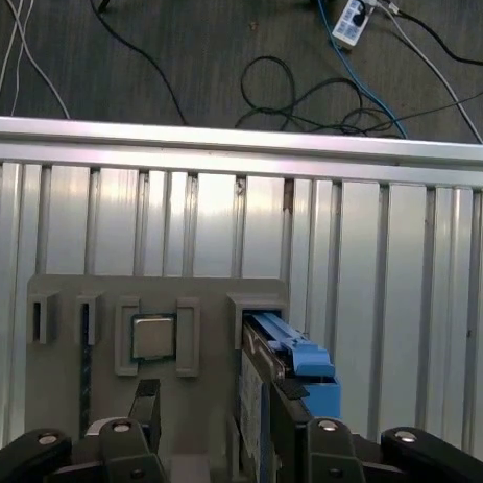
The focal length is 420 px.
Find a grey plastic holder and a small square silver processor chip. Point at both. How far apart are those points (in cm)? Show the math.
Grey plastic holder: at (57, 384), depth ≈ 32.6 cm
Small square silver processor chip: at (153, 338), depth ≈ 31.9 cm
Offset in the image plane ≈ 8.6 cm
Depth offset = 32.6 - 31.9 = 0.7 cm
Total distance = √(offset in the image plane² + depth offset²) = √(8.6² + 0.7²) = 8.6 cm
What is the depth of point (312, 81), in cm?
119.7
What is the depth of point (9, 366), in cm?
33.7
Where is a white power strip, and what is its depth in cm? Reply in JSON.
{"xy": [349, 19], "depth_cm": 118.2}
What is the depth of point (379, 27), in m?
1.203
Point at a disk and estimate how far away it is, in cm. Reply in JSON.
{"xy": [292, 363], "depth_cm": 18.4}
